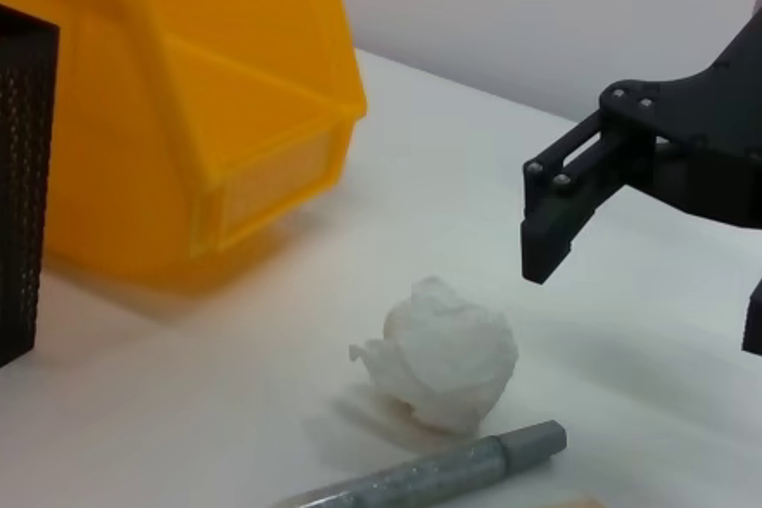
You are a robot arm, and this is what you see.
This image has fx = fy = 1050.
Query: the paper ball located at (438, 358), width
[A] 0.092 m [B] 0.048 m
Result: B
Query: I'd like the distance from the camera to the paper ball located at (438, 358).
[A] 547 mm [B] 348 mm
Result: B
